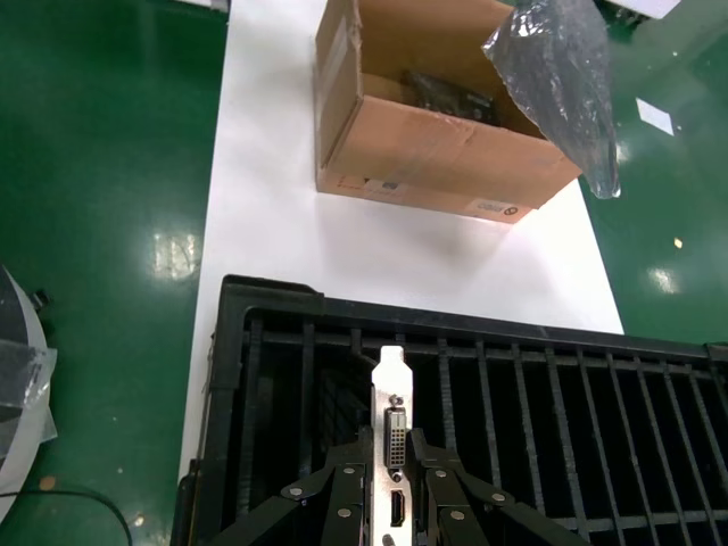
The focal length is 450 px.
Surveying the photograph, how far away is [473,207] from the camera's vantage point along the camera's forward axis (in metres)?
0.618

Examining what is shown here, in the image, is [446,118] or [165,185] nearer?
[446,118]

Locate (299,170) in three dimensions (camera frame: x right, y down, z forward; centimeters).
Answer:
(-8.5, -13.6, 57.2)

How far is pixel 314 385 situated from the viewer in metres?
0.339

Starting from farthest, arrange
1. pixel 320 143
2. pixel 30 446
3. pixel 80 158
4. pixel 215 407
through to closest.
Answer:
pixel 80 158 > pixel 30 446 > pixel 320 143 > pixel 215 407

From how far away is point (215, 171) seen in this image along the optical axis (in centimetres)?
52.7

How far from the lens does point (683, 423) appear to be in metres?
0.450

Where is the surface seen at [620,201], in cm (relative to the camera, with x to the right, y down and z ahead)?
(118.4, -34.5, 206.1)

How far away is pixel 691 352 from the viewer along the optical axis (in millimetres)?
468

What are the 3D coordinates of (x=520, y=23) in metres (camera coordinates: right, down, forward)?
(0.103, -0.168, 0.294)

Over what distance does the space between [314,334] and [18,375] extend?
2.173 feet

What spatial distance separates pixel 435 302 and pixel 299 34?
45.2cm

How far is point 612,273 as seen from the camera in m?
1.831

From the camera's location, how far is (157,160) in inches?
50.90

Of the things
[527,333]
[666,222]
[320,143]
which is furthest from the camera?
[666,222]

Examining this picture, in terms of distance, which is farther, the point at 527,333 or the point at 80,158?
the point at 80,158

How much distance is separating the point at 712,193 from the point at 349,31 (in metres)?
2.697

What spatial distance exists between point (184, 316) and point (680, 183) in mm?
2499

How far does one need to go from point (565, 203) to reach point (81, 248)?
111.6cm

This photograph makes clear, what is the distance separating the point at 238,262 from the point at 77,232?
2.876 feet

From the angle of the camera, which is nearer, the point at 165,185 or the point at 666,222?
the point at 165,185

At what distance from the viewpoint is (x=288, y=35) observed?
66.0cm

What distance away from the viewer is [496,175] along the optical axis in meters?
0.552
